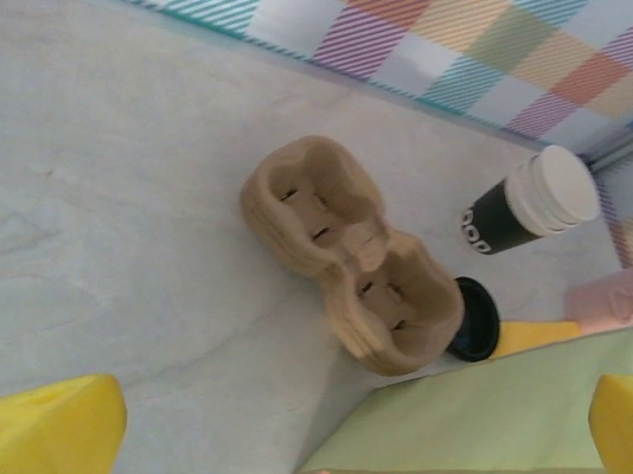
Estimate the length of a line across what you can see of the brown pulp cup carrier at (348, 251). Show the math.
Real size ≈ 21.1 cm
Endpoints: (270, 154), (435, 357)
Apparent size = √((435 - 270)² + (357 - 154)²) = 262 px
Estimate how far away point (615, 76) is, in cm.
68.5
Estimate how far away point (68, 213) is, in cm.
35.2
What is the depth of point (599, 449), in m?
0.091
